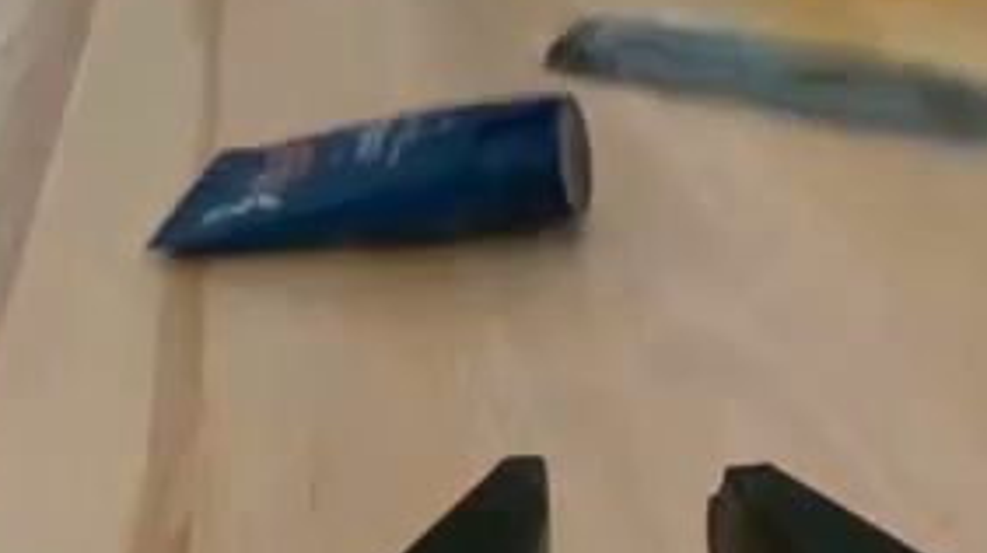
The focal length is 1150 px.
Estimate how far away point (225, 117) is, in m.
0.331
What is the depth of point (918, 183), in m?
0.268
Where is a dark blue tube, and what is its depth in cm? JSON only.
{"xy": [460, 173], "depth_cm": 25.3}
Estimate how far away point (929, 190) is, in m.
0.265
